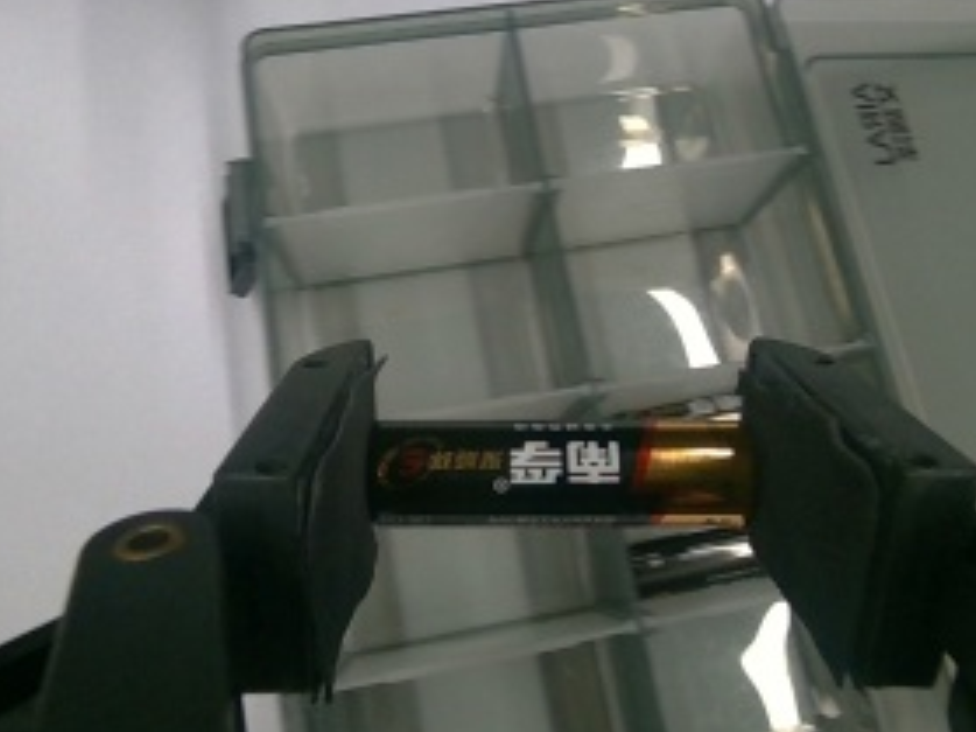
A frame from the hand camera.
[INFO] the battery span across: 0.011 meters
[INFO] the battery longest visible dimension: 0.042 meters
